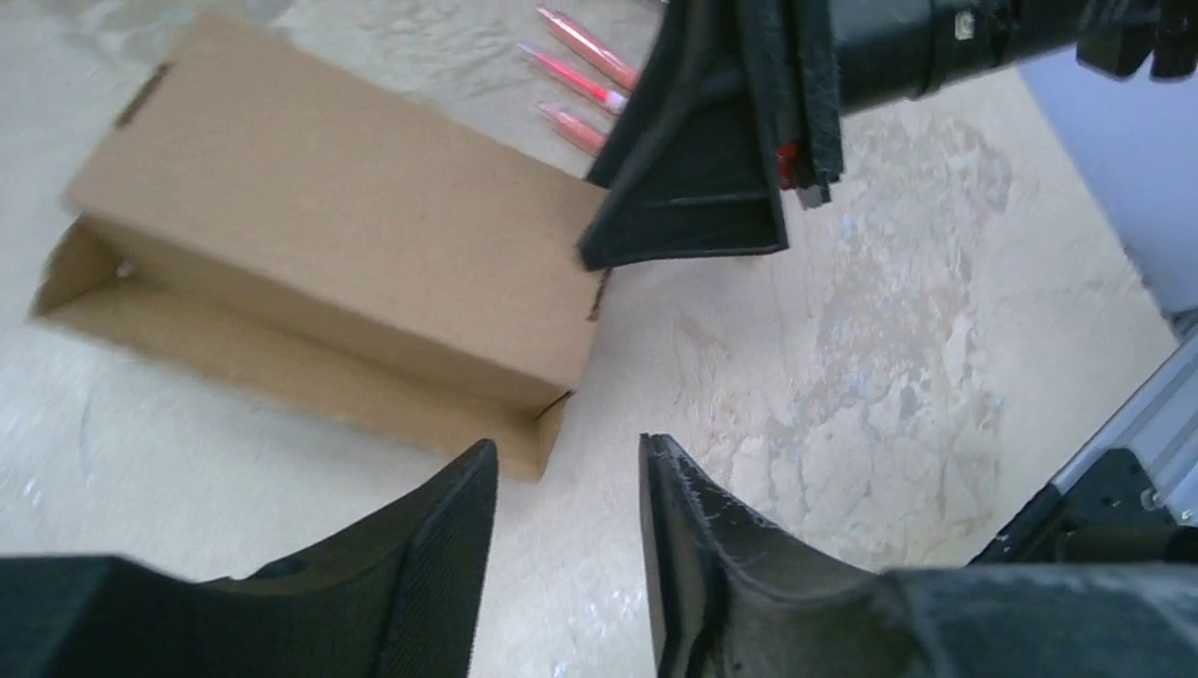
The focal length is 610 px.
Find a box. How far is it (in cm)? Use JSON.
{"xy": [318, 243], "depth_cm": 21.5}
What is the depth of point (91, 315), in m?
0.203
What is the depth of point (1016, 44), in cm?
18.9
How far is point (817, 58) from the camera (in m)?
0.181
